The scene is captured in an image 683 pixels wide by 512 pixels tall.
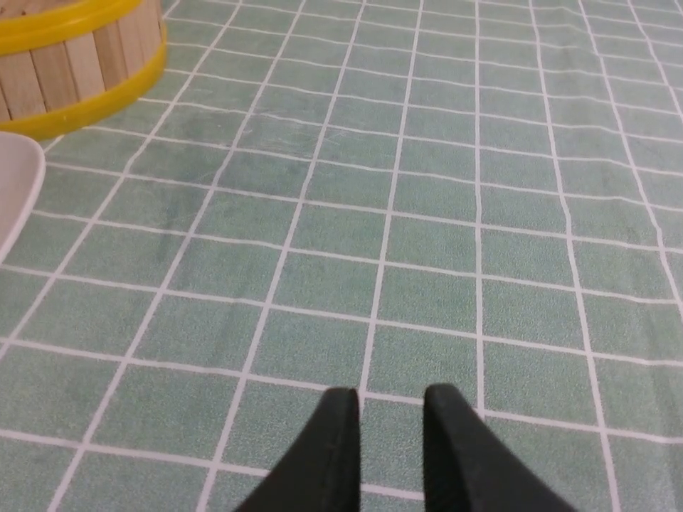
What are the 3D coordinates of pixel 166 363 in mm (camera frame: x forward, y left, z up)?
(268, 72, -44)

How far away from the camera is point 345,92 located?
44.6 cm

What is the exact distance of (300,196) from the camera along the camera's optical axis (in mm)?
356

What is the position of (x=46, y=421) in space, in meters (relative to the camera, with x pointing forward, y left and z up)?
(0.246, 0.110, -0.062)

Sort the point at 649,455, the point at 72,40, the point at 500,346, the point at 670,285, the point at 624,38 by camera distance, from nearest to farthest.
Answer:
the point at 649,455 < the point at 500,346 < the point at 670,285 < the point at 72,40 < the point at 624,38

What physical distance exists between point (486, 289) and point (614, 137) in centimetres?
18.2

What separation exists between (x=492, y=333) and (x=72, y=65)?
0.272 m

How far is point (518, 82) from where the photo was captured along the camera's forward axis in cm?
47.1

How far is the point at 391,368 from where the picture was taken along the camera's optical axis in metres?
0.271

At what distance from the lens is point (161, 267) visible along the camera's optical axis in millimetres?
309

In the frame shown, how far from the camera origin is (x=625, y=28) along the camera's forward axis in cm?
55.7

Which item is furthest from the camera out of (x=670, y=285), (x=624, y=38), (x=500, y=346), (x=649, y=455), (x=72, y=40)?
(x=624, y=38)

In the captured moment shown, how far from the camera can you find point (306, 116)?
42.0 cm

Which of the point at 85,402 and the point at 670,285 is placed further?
the point at 670,285

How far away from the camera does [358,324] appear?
28.8 centimetres

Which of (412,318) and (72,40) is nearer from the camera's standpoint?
(412,318)

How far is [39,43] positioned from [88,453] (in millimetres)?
226

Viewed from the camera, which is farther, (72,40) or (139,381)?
(72,40)

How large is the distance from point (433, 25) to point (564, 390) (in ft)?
1.209

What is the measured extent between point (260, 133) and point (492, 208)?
0.492 feet

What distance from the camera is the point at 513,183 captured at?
14.80 inches

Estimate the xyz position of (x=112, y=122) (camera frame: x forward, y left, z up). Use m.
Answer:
(0.400, 0.139, 0.081)

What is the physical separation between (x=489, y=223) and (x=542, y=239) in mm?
29
